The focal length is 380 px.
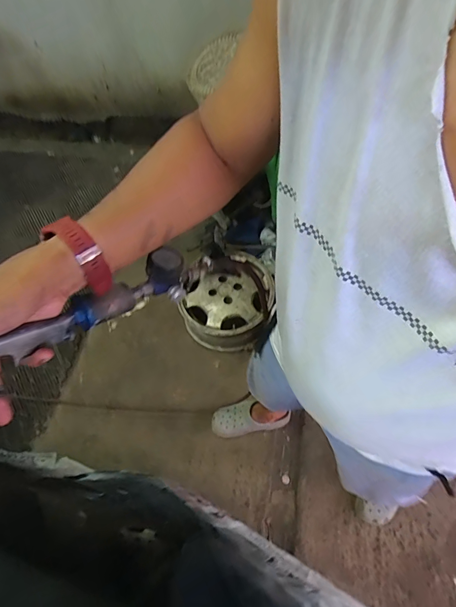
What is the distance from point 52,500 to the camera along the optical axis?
0.579m

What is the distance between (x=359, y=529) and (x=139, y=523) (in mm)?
971

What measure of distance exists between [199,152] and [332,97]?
0.568 feet

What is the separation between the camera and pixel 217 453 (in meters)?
1.380

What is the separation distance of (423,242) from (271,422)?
4.066ft

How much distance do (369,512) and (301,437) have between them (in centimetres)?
31.4

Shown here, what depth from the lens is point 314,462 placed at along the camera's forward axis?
4.476ft

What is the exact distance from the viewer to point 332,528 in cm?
125.6

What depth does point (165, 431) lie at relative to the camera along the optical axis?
1428 millimetres

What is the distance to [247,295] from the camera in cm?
151.3

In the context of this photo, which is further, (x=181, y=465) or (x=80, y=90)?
(x=80, y=90)

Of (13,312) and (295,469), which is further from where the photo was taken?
(295,469)

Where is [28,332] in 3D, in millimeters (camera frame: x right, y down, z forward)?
(-183, 26, 353)

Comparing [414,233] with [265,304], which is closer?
[414,233]

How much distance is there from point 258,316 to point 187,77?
41.76 inches

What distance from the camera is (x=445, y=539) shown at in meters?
1.207

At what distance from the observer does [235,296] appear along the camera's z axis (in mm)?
1511

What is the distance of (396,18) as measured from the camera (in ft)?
0.647

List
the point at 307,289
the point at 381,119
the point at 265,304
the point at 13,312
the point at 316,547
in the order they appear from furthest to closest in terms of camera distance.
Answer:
1. the point at 265,304
2. the point at 316,547
3. the point at 307,289
4. the point at 13,312
5. the point at 381,119

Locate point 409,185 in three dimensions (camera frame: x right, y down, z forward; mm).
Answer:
(106, -69, 225)

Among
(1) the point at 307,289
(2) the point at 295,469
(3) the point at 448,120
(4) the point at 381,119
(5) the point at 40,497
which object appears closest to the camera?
(3) the point at 448,120

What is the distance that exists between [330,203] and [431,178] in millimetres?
77

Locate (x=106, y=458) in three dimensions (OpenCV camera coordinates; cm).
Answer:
(-42.5, 54.0, 134.0)
